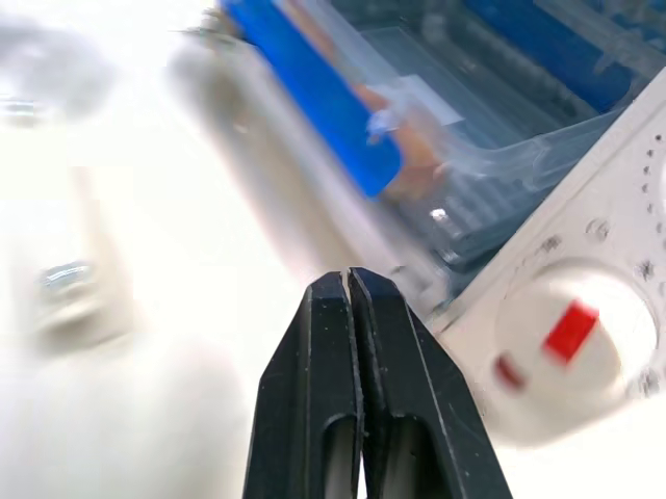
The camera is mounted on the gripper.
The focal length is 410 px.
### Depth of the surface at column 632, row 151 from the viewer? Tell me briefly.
About 11 centimetres.

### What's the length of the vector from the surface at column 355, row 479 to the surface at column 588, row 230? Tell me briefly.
approx 10 centimetres

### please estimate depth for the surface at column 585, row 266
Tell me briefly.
It's 12 centimetres away.

